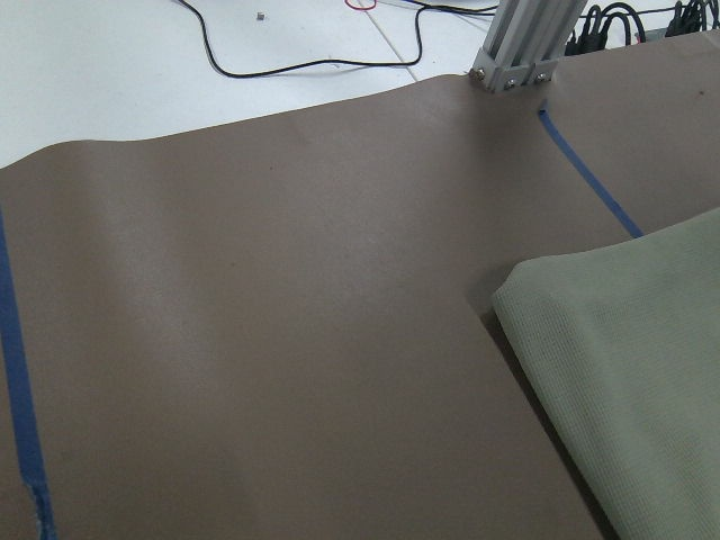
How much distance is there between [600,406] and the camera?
0.988 ft

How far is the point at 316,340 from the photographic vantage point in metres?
0.299

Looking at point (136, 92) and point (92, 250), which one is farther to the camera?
point (136, 92)

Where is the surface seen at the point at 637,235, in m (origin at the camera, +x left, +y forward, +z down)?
(-0.201, 0.380, -0.027)

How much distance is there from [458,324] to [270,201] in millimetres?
146

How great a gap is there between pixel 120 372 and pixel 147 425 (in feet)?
0.108

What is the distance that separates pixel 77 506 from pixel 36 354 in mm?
83

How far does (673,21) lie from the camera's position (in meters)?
0.663

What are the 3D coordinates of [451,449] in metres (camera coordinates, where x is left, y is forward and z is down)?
(-0.048, 0.277, 0.093)

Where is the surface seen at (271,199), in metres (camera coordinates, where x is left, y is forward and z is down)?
(0.059, 0.348, -0.049)

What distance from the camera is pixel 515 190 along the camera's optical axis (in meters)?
0.385

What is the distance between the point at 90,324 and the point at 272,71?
0.390 metres

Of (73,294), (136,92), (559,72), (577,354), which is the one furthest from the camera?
(136,92)

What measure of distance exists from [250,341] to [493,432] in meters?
0.143

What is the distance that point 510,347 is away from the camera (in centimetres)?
31.8

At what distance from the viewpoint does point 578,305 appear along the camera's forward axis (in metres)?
0.336

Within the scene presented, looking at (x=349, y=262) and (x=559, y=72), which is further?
(x=559, y=72)

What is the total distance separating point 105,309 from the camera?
0.291 metres

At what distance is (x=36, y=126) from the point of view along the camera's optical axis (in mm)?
488

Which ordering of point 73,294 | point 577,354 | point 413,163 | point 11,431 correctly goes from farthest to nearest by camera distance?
point 413,163, point 577,354, point 73,294, point 11,431

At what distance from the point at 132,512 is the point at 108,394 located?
2.36 inches

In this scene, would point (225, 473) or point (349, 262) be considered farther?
point (349, 262)

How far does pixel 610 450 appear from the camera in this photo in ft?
0.942
